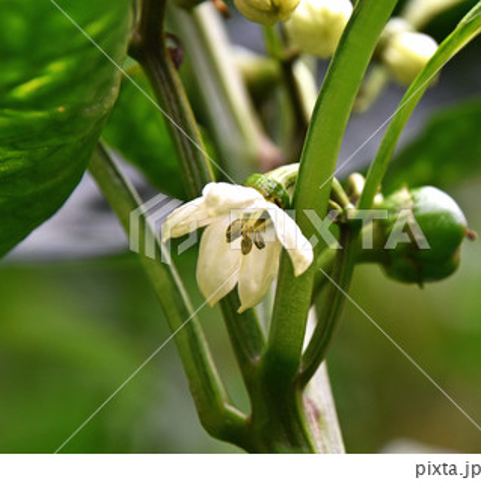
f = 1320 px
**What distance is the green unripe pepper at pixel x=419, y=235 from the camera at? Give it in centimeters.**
Looks like 22.9 cm.

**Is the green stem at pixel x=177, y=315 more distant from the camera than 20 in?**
Nope.

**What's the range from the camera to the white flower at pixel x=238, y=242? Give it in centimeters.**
Roughly 21.4 cm from the viewpoint.

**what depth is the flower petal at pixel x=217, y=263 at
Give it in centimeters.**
Somewhere near 21.3 cm.

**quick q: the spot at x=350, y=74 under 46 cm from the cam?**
Yep.

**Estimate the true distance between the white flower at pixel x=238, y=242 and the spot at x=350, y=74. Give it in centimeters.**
I get 3.3 cm.

